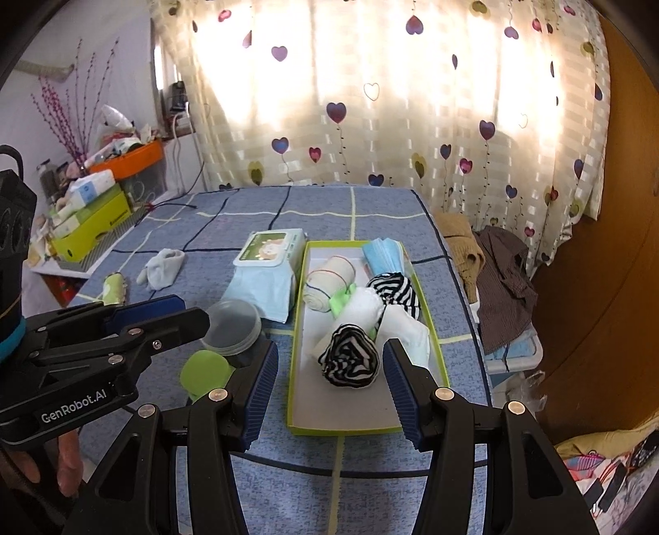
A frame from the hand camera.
- Estimate how far from the lens the tray is.
- Approximately 28.2 centimeters.
- Tell me which of the pale sock and the bed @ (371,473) is more distant from the lens.
- That's the pale sock.
- Need depth of the bandage roll @ (330,280) from the camera.
- It's roughly 31.2 centimeters from the lens.
- Which of these two is further from the camera: the striped roll @ (350,362), the white roll @ (363,307)?
- the white roll
